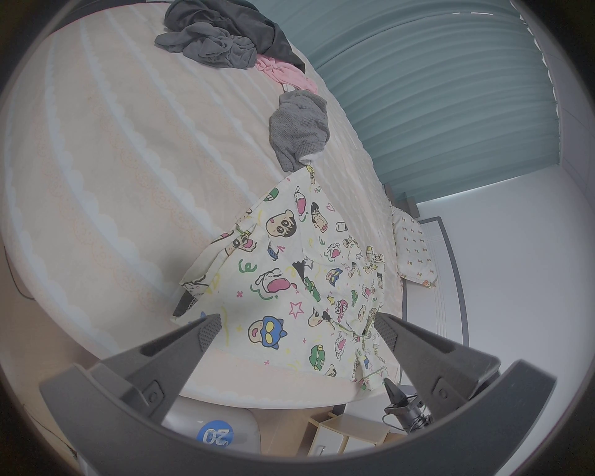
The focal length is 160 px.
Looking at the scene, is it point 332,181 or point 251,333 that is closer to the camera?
point 251,333

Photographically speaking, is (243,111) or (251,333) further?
(243,111)

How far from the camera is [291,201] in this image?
0.26 m

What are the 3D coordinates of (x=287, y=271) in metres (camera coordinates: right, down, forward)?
(-0.012, 0.043, 0.202)

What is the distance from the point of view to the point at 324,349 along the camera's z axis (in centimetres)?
24.7

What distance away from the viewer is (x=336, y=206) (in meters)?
0.41

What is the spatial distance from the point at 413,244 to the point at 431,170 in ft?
2.90

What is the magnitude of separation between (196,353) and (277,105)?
0.47 metres

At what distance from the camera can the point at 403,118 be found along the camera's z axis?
3.290 feet

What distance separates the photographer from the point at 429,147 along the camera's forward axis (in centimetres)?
108.8

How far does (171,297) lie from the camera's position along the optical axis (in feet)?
0.39

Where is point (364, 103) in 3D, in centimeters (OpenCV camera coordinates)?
(56.9, -112.1, 103.2)

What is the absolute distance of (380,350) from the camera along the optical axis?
0.50 meters

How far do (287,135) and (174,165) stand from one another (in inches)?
7.88

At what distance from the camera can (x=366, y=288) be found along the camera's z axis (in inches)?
17.68

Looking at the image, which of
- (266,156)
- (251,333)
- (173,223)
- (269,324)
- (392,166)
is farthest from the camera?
(392,166)

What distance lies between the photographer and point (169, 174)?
137 mm

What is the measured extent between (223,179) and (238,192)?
0.03 metres

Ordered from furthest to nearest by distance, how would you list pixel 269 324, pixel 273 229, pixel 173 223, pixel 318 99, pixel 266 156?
pixel 318 99, pixel 266 156, pixel 273 229, pixel 269 324, pixel 173 223

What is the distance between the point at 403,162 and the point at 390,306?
4.556 feet

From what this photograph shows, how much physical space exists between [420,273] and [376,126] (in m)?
1.26

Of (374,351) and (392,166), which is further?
(392,166)

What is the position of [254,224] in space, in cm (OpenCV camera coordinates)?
(-5.3, -1.7, 19.9)
